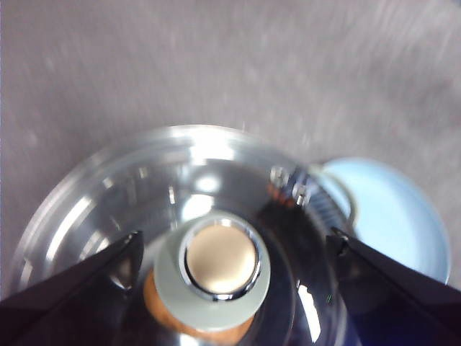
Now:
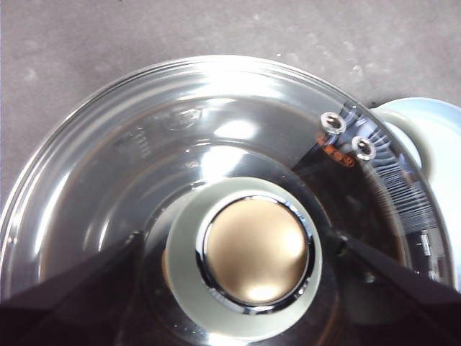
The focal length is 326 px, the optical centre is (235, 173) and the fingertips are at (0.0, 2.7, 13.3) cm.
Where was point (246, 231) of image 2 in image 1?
[214, 246]
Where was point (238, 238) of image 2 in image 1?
[208, 251]
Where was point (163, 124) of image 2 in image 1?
[153, 179]
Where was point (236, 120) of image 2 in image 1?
[209, 176]
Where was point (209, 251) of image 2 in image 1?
[190, 261]
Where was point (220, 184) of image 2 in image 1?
[196, 218]
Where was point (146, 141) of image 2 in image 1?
[138, 191]
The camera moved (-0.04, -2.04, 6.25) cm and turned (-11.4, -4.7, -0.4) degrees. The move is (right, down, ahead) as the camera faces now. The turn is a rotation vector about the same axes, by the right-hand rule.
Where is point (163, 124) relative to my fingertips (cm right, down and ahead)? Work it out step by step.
In image 1: (153, 179)
Lens distortion: small
Without the rotation = (153, 179) rotated by (11.4, 4.7, 0.4) degrees = (180, 113)
Parallax in x = 180 - 163 = 17 px
Pixels from centre = 180 - 235 = -55 px
Depth = (focal length * move right - pixels from centre * move ahead) / parallax = (326 * (-0.04) - (-55) * 6.25) / 17 = (-13.04 - (-343.75)) / 17 = 330.71 / 17 = 19.5 cm
Right of the camera = (x - centre x) * depth / focal length = (163 - 235) * 19.5 / 326 = -4.3 cm
Down from the camera = (y - centre y) * depth / focal length = (124 - 173) * 19.5 / 326 = -2.9 cm
Offset = (right, down, depth) - fingertips = (-4.3, -2.9, 19.5) - (0.0, 2.7, 13.3) = (-4.3, -5.6, 6.2) cm
Would closing now pinch that exact spot? no
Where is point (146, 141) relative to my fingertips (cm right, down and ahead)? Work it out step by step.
In image 1: (138, 191)
Lens distortion: small
Without the rotation = (138, 191) rotated by (11.4, 4.7, 0.4) degrees = (166, 125)
Parallax in x = 166 - 146 = 20 px
Pixels from centre = 166 - 235 = -69 px
Depth = (focal length * move right - pixels from centre * move ahead) / parallax = (326 * (-0.04) - (-69) * 6.25) / 20 = (-13.04 - (-431.25)) / 20 = 418.21 / 20 = 20.9 cm
Right of the camera = (x - centre x) * depth / focal length = (146 - 235) * 20.9 / 326 = -5.7 cm
Down from the camera = (y - centre y) * depth / focal length = (141 - 173) * 20.9 / 326 = -2.1 cm
Offset = (right, down, depth) - fingertips = (-5.7, -2.1, 20.9) - (0.0, 2.7, 13.3) = (-5.7, -4.8, 7.6) cm
Would closing now pinch that exact spot? no
